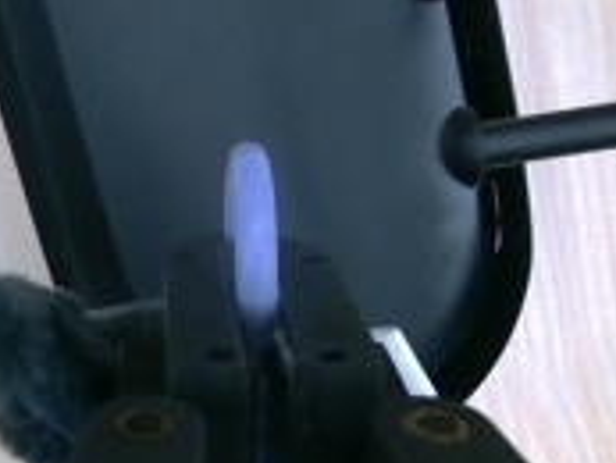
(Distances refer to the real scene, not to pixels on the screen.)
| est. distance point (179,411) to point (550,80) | 23.5 cm |
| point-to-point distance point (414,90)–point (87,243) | 12.5 cm |
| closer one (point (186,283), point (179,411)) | point (179,411) |
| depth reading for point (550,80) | 28.0 cm |
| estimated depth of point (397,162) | 27.5 cm |
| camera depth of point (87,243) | 27.2 cm |
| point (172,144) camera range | 26.8 cm |
